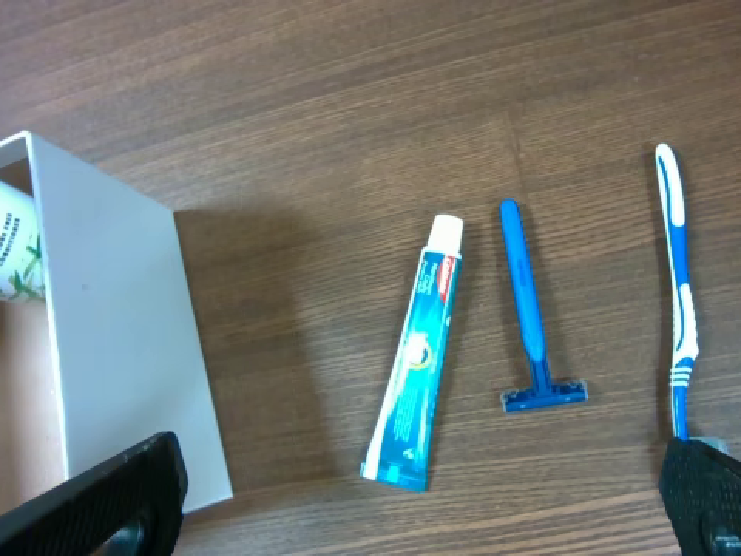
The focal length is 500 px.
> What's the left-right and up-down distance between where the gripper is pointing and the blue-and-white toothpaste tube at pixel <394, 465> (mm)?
22 millimetres left and 123 millimetres down
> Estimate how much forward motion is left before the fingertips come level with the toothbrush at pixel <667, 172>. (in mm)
195 millimetres
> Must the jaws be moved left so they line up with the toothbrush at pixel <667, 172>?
no
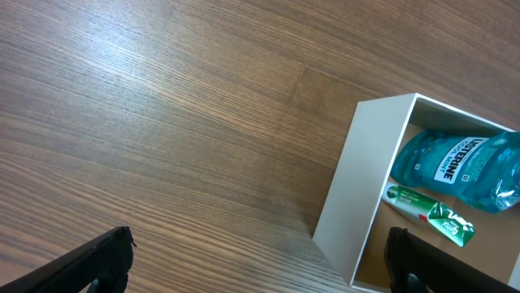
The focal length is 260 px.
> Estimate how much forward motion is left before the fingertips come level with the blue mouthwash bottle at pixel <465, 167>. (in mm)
138 millimetres
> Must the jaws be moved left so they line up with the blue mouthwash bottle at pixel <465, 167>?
no
